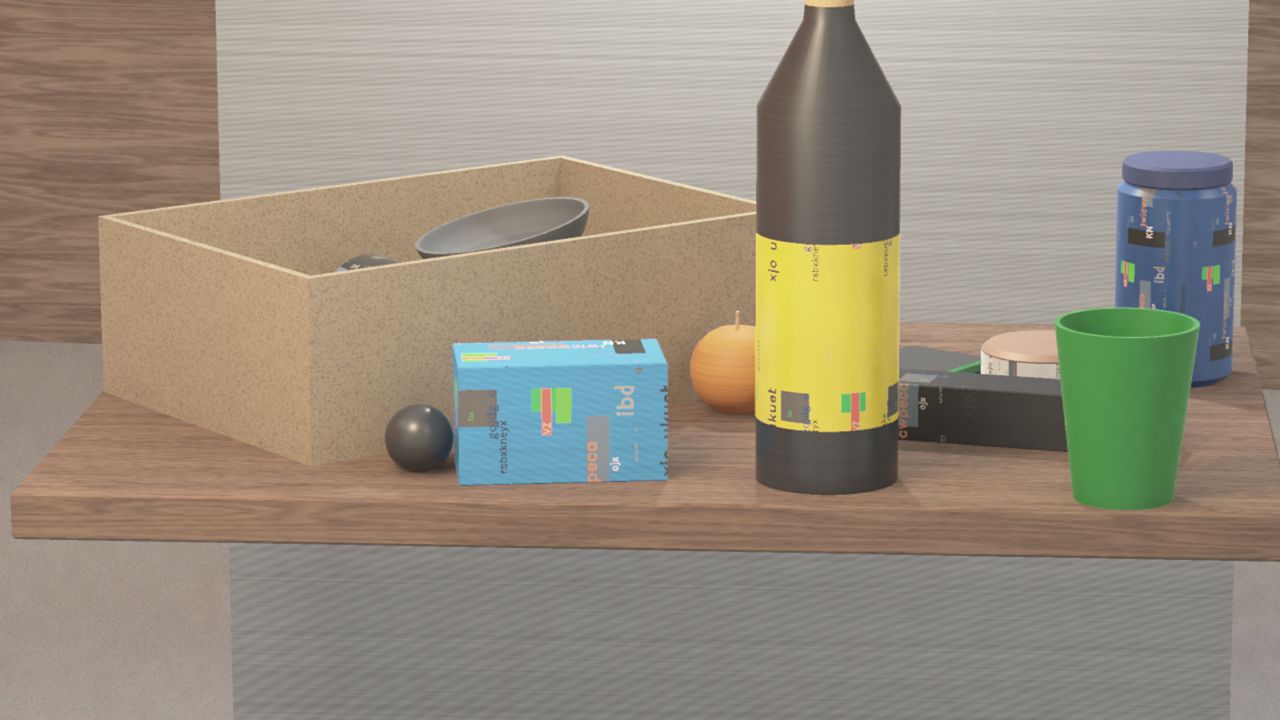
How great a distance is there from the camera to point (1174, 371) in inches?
103.36

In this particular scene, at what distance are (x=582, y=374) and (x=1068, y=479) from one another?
0.31m

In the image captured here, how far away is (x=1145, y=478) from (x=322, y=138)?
39.81 inches

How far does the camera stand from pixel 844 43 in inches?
104.16

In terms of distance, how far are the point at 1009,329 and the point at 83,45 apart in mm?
3152

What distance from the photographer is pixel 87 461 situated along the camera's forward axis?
2773mm

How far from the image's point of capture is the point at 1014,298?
135.23 inches

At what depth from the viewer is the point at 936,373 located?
9.318ft

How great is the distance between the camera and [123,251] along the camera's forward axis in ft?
9.56

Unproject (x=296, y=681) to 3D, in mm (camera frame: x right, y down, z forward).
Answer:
(-277, 259, 3552)

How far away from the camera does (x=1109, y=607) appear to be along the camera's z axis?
3.48 meters

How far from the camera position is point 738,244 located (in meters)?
2.93

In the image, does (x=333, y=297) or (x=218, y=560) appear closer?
(x=333, y=297)

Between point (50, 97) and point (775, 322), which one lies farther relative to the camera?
point (50, 97)

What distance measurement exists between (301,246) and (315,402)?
0.30 m

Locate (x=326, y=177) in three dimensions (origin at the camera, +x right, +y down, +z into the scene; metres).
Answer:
(-0.246, -0.143, 3.458)

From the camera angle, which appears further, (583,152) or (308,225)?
(583,152)
